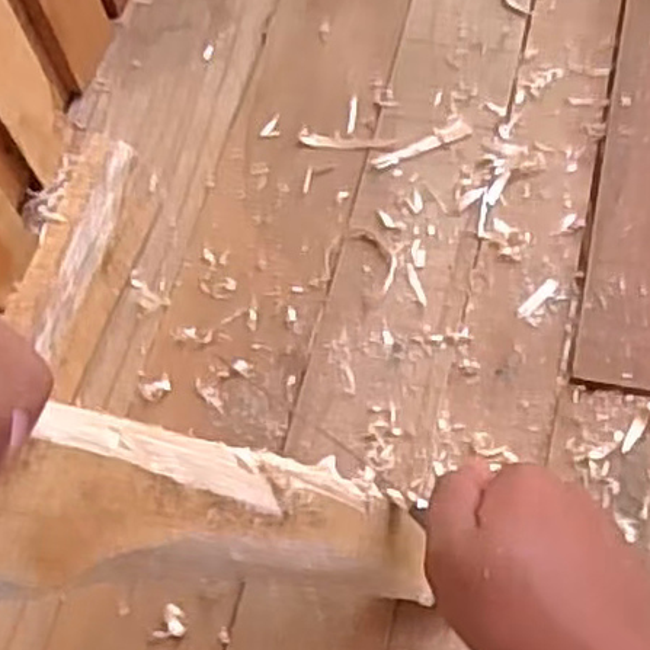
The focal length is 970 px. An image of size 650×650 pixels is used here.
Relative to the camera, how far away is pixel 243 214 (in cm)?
63.6

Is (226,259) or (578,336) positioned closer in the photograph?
(578,336)

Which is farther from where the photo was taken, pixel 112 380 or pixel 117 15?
pixel 117 15

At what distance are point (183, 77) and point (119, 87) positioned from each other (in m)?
0.044

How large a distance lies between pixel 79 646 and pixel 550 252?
0.357 m

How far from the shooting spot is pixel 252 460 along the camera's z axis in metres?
0.328

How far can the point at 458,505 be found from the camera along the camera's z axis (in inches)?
14.77

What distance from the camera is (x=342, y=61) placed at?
0.689 m

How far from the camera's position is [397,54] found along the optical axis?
68.5 centimetres

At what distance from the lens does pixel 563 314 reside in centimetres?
58.1

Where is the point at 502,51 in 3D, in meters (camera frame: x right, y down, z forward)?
(0.123, -0.186, 0.678)

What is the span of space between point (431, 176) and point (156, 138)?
18.7 centimetres

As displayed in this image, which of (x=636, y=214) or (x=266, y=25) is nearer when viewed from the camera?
(x=636, y=214)

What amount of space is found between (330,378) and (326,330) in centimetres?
3.2

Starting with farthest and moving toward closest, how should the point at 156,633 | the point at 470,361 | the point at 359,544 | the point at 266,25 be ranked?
the point at 266,25 > the point at 470,361 > the point at 156,633 > the point at 359,544

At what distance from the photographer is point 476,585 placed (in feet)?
1.137

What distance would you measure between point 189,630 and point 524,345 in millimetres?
251

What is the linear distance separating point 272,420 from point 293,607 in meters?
0.110

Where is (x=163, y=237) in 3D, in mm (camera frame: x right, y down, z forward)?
(-101, -54, 630)

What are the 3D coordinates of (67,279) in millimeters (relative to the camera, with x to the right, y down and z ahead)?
(-146, -24, 569)

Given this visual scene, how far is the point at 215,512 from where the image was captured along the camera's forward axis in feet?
0.978

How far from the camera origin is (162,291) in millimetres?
612

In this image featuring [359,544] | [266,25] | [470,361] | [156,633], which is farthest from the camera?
[266,25]
